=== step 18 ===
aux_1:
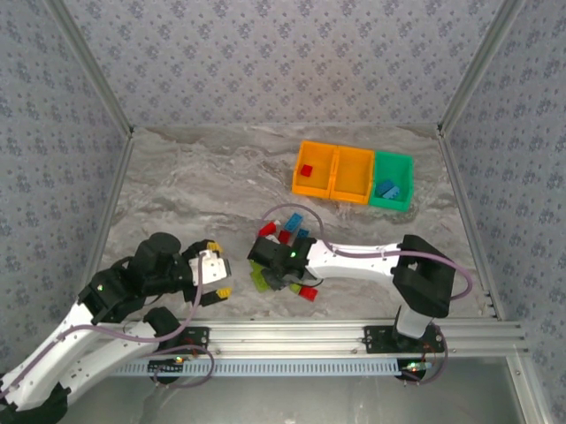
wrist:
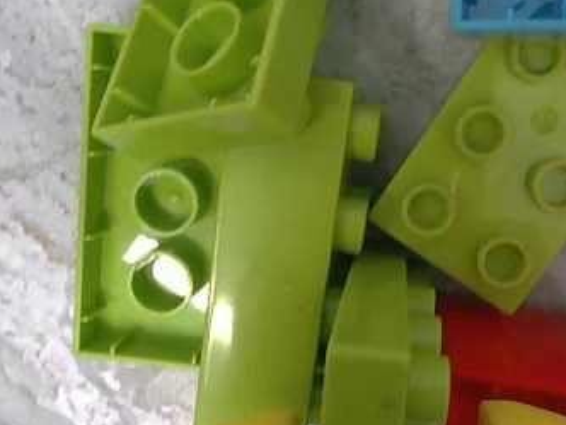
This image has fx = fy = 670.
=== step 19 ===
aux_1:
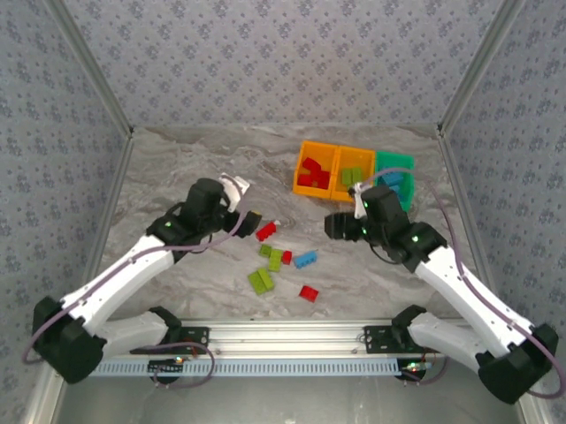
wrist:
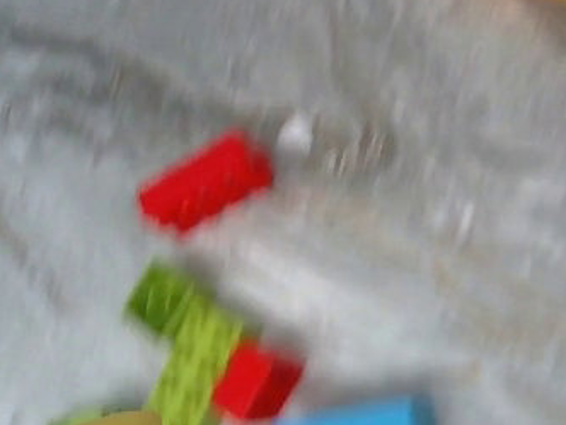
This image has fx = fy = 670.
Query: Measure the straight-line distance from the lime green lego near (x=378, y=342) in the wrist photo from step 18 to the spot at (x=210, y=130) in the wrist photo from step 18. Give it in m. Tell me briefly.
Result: It's about 0.038 m.
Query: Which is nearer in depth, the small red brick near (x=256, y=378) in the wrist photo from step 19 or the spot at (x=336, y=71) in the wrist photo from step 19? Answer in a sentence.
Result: The nearer one is the small red brick near (x=256, y=378) in the wrist photo from step 19.
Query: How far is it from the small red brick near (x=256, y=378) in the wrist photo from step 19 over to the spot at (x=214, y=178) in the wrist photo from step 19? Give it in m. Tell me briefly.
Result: About 0.099 m.
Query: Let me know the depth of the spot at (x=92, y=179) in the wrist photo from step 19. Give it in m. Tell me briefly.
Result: Estimated at 0.415 m.
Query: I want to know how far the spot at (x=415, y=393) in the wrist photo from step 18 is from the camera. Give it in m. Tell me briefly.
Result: Somewhere near 0.080 m.
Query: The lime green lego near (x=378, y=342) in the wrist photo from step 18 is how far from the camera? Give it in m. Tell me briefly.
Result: The depth is 0.077 m.
